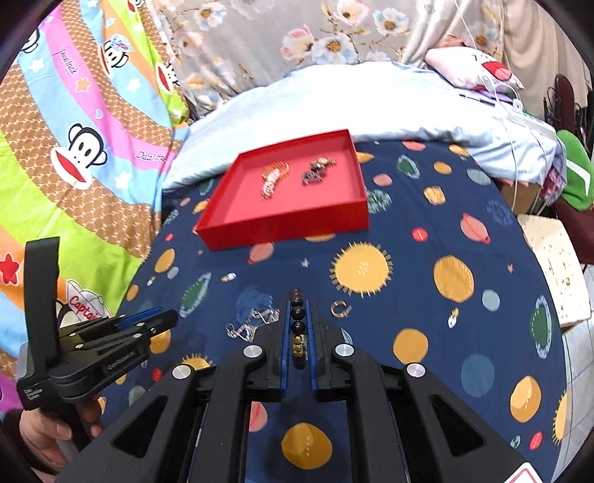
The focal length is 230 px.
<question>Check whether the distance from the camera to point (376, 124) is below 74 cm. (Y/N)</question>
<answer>Y.</answer>
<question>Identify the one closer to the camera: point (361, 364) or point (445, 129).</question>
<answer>Out of point (361, 364) and point (445, 129), closest to the camera is point (361, 364).</answer>
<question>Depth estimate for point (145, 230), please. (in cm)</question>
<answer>The range from the camera to point (145, 230) is 47.1 cm.</answer>
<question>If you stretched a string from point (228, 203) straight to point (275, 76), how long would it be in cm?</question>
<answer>The segment joining point (228, 203) and point (275, 76) has a length of 98.0 cm.</answer>
